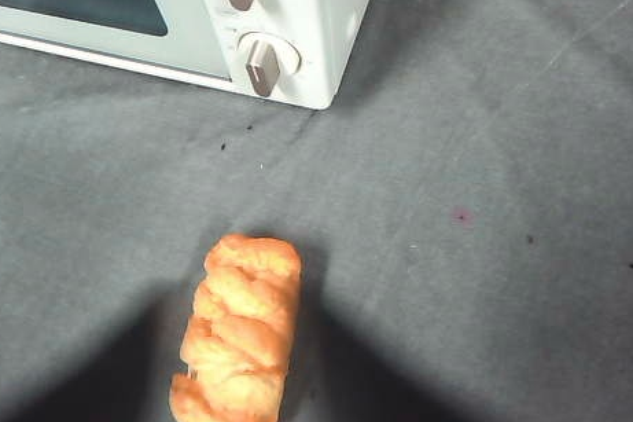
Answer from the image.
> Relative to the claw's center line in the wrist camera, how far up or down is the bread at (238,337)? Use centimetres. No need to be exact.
13 cm down
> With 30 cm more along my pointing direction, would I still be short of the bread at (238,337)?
nope
